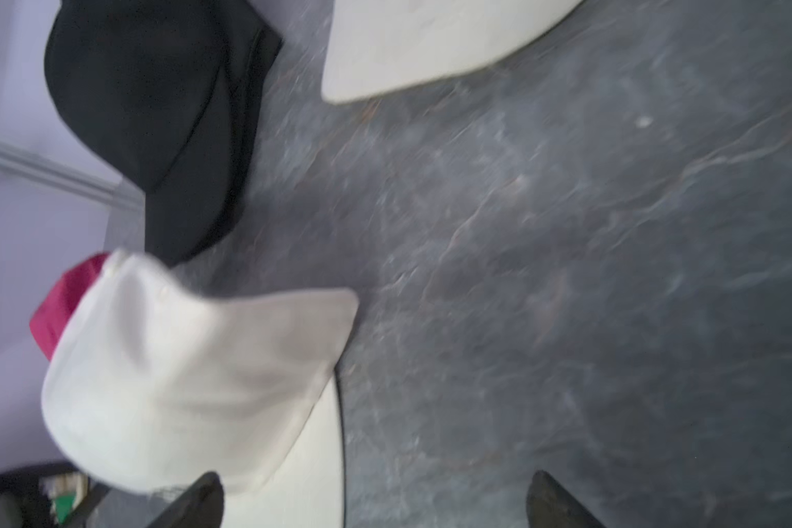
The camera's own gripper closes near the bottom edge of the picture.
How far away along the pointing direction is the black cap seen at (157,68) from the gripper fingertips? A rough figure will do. about 25 cm
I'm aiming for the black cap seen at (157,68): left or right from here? left
